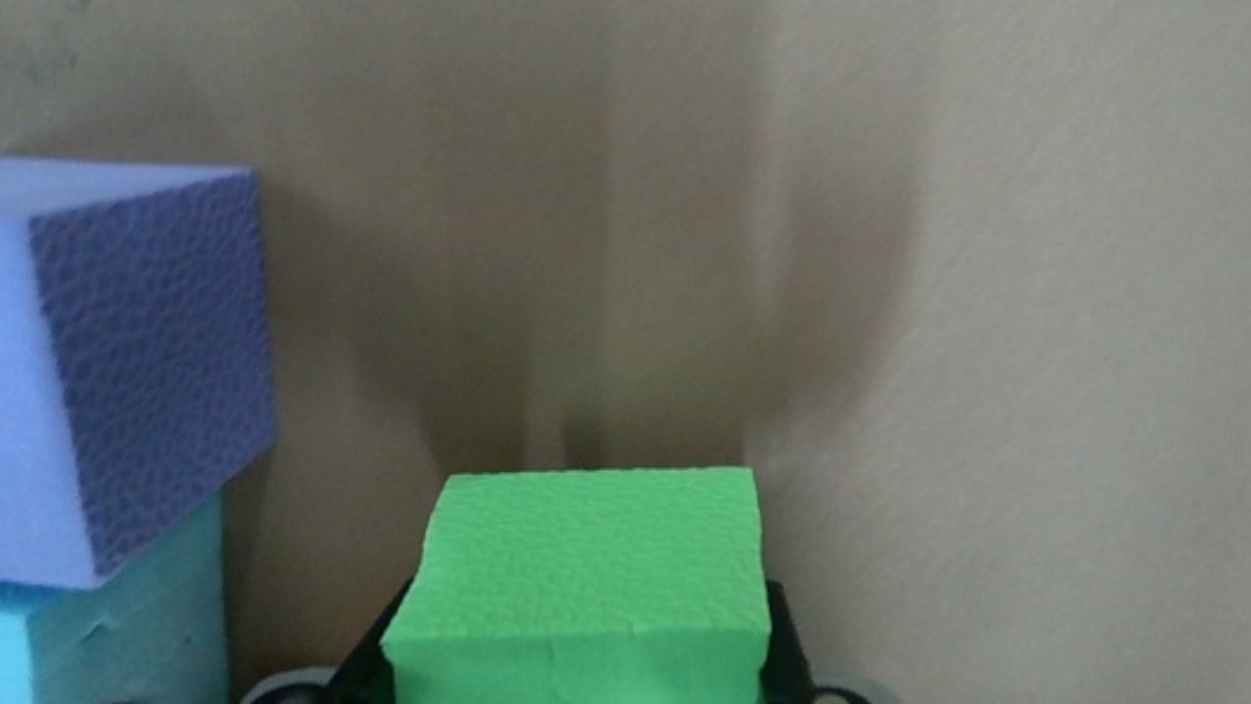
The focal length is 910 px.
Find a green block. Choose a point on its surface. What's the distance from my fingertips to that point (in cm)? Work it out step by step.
Where the fingertips would meet: pixel (591, 659), depth ≈ 16.4 cm
Green block: pixel (581, 632), depth ≈ 12.5 cm
Forward = object depth − fingertip depth = 12.5 − 16.4 = -3.9 cm
Right of the fingertips ≈ 0.1 cm
Down from the fingertips ≈ -1.9 cm
Straight-line distance = √(forward² + right² + down²) = √((-3.9)² + 0.1² + (-1.9)²) = 4.3 cm
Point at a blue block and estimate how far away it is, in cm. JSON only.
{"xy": [83, 359], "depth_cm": 14.0}
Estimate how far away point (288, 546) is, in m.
0.207
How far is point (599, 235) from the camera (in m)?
0.181
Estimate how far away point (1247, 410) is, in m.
0.176
